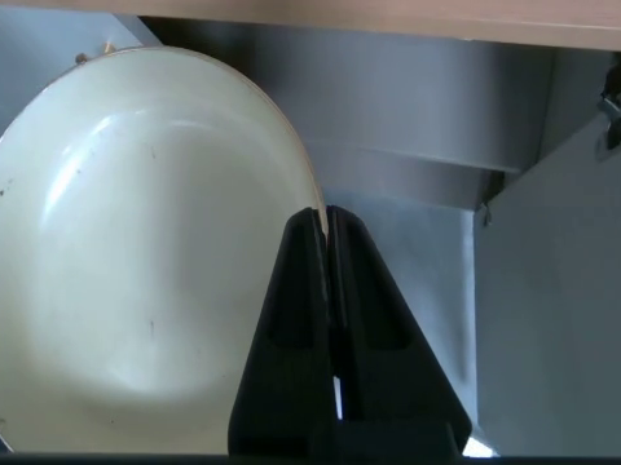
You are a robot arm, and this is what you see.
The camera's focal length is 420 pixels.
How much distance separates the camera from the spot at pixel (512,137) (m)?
0.499
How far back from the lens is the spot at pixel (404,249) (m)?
0.929
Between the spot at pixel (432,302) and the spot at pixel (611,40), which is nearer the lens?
spot at pixel (611,40)
